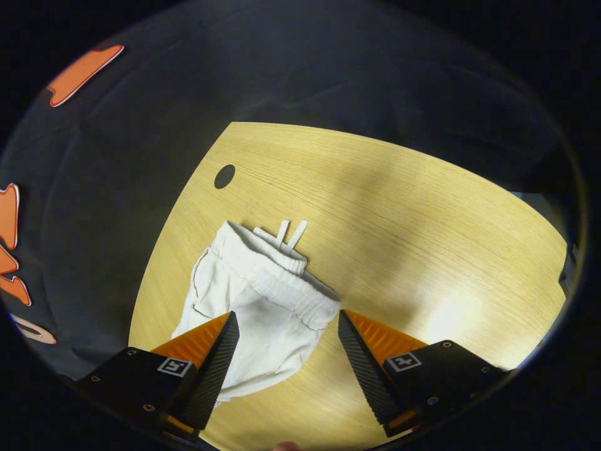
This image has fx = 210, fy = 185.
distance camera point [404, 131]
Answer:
0.493m.
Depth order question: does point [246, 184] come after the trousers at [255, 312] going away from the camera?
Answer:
Yes.
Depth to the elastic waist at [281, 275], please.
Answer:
0.186m.
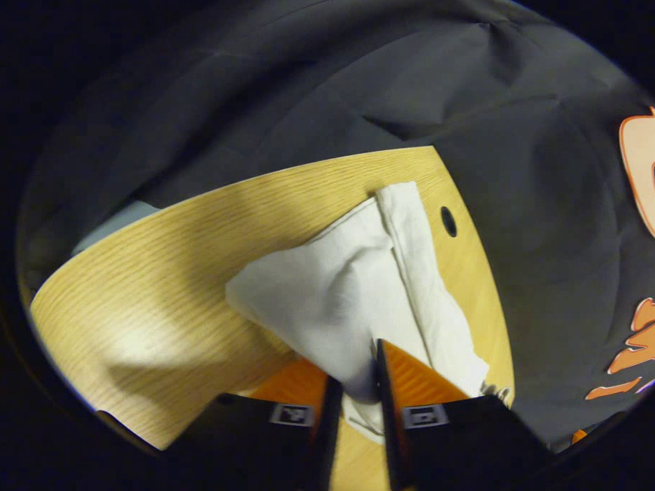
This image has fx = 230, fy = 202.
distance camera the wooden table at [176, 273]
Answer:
0.100m.
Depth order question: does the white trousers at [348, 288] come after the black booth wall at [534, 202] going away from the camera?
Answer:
No.
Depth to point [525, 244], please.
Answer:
0.365m.
